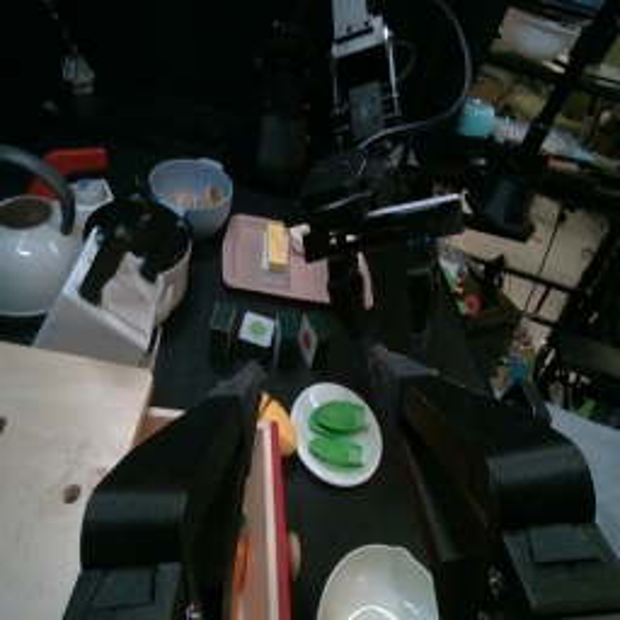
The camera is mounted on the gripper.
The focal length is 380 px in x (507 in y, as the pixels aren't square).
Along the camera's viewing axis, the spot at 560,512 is 72 mm out.
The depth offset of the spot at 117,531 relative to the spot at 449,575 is -30 mm.
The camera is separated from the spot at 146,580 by 68 mm.
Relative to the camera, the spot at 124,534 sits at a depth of 68 mm.
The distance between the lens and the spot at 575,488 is 72 mm.
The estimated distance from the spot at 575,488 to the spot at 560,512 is 4 mm.
